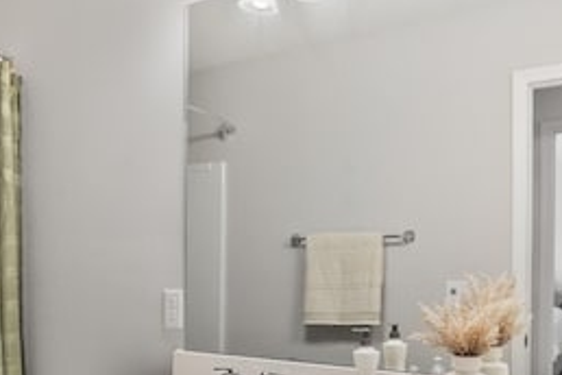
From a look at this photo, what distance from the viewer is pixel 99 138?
85.6 inches

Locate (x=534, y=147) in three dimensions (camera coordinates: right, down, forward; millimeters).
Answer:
(584, -81, 1583)

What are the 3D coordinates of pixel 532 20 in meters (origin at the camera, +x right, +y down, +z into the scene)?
(0.57, -0.37, 1.61)

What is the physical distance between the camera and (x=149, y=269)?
6.60 feet

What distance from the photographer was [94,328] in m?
2.09

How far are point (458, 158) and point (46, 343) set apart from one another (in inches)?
60.8

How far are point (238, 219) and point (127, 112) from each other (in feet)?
1.84

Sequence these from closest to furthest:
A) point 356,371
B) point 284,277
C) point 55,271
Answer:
1. point 356,371
2. point 284,277
3. point 55,271

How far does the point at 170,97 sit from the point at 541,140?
108 cm

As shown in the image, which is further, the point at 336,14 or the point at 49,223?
the point at 49,223

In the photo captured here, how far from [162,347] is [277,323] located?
43 centimetres

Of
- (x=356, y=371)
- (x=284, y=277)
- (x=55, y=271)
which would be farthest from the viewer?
(x=55, y=271)

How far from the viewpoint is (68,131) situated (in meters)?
2.25

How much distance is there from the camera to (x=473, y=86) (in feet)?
5.43

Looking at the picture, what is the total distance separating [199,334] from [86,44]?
110cm

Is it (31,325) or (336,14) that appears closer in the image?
(336,14)

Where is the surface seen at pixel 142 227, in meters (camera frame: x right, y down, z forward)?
(-0.46, 0.14, 2.05)

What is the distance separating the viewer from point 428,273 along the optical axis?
162 cm

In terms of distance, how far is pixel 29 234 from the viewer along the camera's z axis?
230 centimetres

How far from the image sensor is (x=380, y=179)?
67.7 inches

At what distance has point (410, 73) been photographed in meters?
1.73

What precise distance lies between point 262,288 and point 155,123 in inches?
25.9

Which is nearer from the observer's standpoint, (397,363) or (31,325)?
(397,363)
